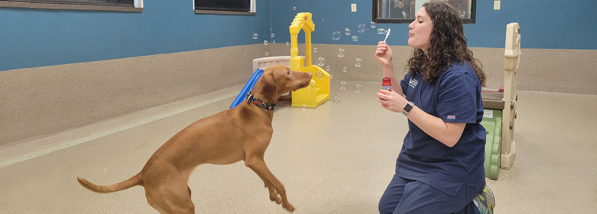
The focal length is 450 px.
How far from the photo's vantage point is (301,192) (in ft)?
8.89

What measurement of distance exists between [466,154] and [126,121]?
373cm

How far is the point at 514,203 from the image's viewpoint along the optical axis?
2516mm

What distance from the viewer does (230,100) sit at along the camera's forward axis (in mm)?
5691

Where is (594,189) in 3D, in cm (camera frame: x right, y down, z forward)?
(180, 50, 271)

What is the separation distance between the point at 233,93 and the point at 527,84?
4129mm

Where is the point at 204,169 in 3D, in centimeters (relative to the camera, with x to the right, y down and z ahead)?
(-66, 44, 312)

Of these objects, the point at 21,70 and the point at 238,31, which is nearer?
the point at 21,70

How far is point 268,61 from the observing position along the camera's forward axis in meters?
5.84

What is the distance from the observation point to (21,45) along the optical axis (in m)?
3.78

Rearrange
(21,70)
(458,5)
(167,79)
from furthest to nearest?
(458,5) → (167,79) → (21,70)

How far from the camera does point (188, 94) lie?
5.79 metres

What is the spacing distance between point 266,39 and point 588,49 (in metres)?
4.72

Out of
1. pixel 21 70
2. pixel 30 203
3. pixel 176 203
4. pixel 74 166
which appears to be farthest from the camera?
pixel 21 70

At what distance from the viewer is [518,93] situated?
19.9 ft

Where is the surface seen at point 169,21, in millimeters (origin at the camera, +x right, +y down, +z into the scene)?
(-1562, -1036, 5414)

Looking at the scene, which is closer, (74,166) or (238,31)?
(74,166)

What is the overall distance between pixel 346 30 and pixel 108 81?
2486 mm

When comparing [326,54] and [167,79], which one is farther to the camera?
[326,54]

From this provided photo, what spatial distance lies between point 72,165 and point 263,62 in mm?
3002

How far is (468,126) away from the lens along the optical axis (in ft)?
5.88

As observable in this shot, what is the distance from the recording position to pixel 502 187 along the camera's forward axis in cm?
277

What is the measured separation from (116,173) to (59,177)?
1.19 feet
